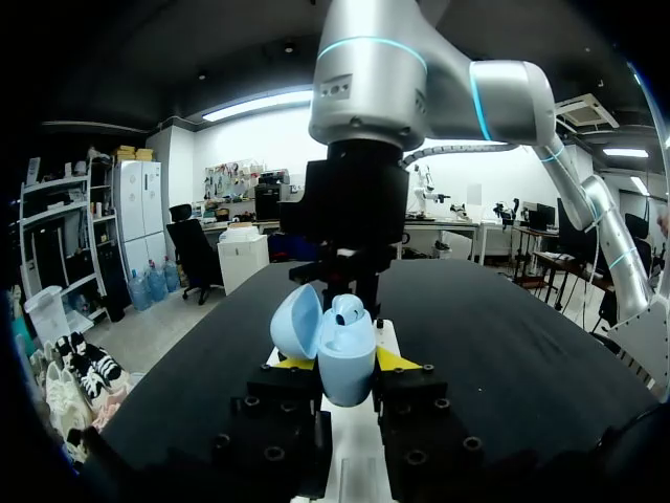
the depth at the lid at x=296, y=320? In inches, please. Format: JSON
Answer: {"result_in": 3.3}
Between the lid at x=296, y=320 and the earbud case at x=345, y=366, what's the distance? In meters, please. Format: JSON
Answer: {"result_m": 0.027}
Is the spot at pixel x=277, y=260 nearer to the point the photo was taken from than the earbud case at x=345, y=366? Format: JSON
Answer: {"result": false}
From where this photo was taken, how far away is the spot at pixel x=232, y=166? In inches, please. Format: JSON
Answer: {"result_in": 111.5}
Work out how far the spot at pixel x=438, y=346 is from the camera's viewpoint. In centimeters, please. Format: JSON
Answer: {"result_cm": 26.9}
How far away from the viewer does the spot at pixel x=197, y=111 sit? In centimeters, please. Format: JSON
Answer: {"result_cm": 216.2}
